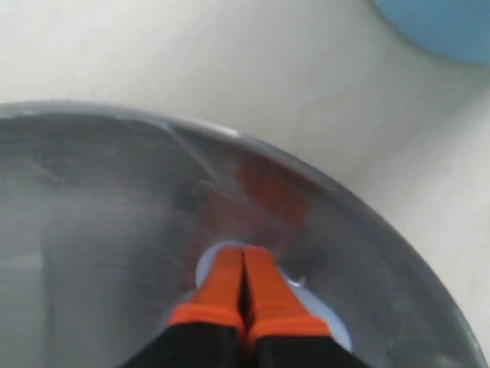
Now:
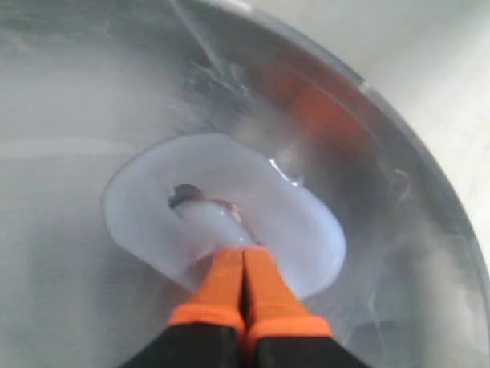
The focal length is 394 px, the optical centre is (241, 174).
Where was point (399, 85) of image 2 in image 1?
[392, 188]
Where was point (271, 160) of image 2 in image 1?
hidden
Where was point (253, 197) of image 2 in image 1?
hidden
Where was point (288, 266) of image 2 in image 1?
hidden
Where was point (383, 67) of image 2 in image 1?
[375, 172]
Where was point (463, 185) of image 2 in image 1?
[462, 282]
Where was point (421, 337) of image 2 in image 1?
out of view
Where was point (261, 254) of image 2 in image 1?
moved
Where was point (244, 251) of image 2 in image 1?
moved
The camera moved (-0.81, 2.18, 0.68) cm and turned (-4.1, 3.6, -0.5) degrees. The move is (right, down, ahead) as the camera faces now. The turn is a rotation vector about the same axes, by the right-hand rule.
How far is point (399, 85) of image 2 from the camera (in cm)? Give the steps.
Match in image 1: (392, 188)
Lens distortion: small
Corrected for the turn = (392, 188) rotated by (4.1, -3.6, 0.5) degrees = (364, 161)
Disparity in y = 161 − 85 = 76 px
Pixels from centre = 161 − 174 = -13 px
Depth = (focal length × move down − pixels from centre × move ahead) / disparity = (394 × 2.18 − (-13) × 0.68) / 76 = (858.92 − (-8.84)) / 76 = 867.76 / 76 = 11.4 cm
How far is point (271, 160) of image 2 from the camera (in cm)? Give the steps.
Match in image 1: hidden, so can't triangulate
Depth by eye ≈ 11.7 cm
